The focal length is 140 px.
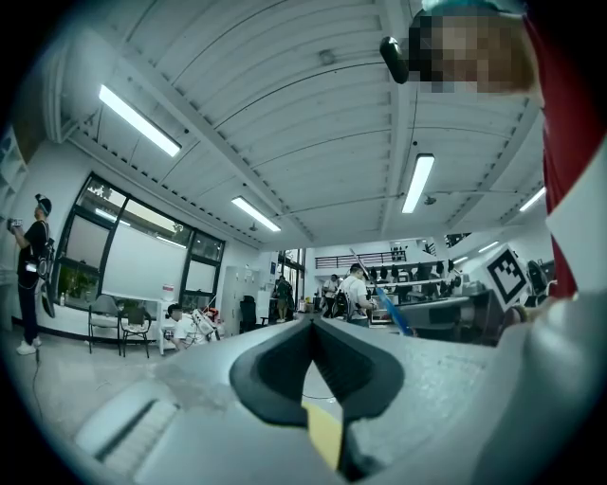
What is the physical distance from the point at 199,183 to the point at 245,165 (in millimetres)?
1039

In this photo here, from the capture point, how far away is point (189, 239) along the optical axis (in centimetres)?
272.2

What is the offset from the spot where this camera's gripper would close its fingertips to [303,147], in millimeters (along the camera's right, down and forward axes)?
(-52, -1216, 1384)

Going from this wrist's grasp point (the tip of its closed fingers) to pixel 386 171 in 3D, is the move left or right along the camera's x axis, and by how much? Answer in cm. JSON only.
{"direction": "right", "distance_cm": 111.4}

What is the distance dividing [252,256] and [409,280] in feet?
14.029

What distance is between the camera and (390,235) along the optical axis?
3.290m

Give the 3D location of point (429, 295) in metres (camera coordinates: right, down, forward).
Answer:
(2.401, 0.984, 2.206)

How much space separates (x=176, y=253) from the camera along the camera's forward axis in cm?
243.2

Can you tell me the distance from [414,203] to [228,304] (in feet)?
13.608

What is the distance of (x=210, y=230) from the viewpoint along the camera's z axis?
3.147 m

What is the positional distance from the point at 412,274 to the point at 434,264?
512 mm

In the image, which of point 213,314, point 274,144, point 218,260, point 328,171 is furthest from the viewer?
point 218,260

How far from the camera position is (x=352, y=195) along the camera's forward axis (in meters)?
2.291

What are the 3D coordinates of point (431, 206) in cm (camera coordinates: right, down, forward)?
(251.8, -77.6, 229.9)

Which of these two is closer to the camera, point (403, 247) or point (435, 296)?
point (435, 296)

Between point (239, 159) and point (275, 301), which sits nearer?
point (239, 159)

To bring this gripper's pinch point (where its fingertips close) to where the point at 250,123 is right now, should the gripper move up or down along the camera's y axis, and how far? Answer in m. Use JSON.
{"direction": "up", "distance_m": 1.350}

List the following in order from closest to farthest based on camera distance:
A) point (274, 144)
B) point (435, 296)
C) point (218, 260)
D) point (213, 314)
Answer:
point (274, 144)
point (435, 296)
point (213, 314)
point (218, 260)

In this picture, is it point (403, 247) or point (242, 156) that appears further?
point (403, 247)

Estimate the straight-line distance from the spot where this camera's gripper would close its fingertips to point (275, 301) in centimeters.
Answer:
508.3

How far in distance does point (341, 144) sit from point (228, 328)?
3.938 metres

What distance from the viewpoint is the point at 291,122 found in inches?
47.33

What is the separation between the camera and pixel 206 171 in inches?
69.54

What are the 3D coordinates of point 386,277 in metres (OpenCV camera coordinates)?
(1.607, 0.647, 2.625)

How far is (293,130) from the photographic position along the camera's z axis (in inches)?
50.65

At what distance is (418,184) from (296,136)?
1.592m

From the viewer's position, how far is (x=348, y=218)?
301.7cm
